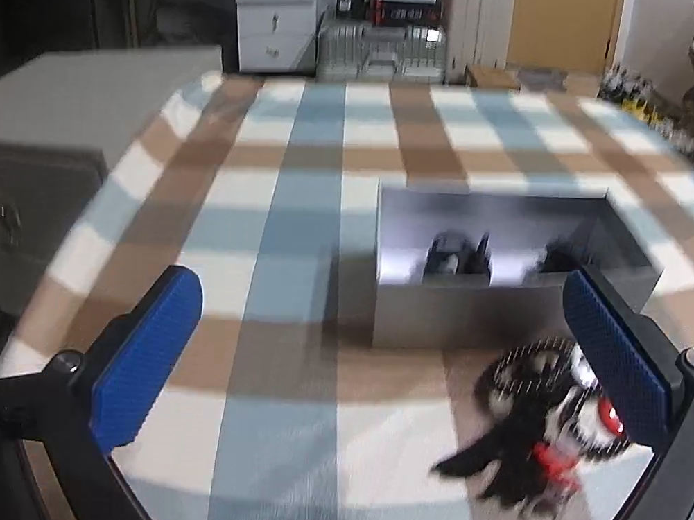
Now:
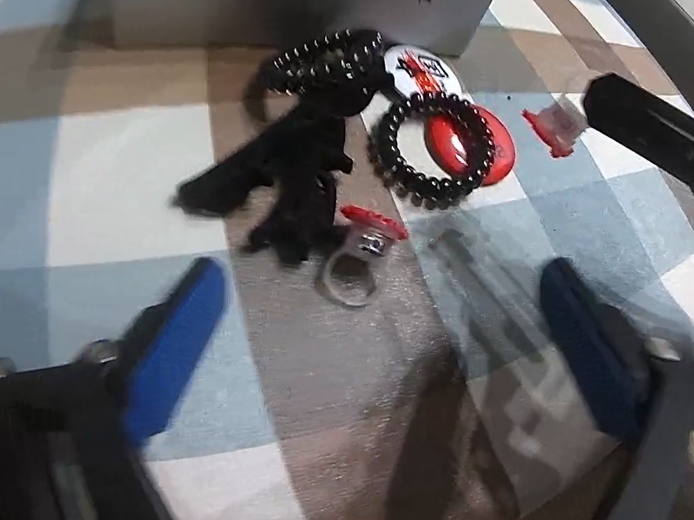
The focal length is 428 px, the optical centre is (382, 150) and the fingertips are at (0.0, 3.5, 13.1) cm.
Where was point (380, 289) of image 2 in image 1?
[560, 516]
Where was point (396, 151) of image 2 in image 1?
[578, 427]
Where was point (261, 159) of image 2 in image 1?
[490, 446]
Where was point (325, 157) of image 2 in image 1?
[532, 441]
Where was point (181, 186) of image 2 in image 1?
[436, 464]
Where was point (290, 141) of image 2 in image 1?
[509, 433]
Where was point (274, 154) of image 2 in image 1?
[498, 442]
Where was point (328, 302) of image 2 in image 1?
out of view
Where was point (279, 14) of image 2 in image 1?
[494, 328]
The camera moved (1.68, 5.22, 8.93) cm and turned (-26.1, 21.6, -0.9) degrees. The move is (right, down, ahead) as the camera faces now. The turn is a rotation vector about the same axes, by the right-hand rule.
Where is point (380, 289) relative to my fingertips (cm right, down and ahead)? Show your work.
Same point in image 1: (560, 516)
Lens distortion: too large to triangulate
Depth by eye: about 13.7 cm
Right of the camera: about -0.1 cm
Down from the camera: about 4.6 cm
Offset = (right, down, depth) - fingertips = (-0.1, 4.6, 13.7) - (0.0, 3.5, 13.1) = (-0.1, 1.1, 0.6) cm
Between the fingers? maybe
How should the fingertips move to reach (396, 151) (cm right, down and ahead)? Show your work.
Same point in image 1: (578, 427)
Lens distortion: too large to triangulate
Depth by eye: about 16.8 cm
Right of the camera = (x - centre x) * depth / focal length = (396 - 382) * 16.8 / 428 = 0.5 cm
Down from the camera = (y - centre y) * depth / focal length = (151 - 150) * 16.8 / 428 = 0.0 cm
Offset = (right, down, depth) - fingertips = (0.5, 0.0, 16.8) - (0.0, 3.5, 13.1) = (0.5, -3.5, 3.7) cm
Between the fingers? no
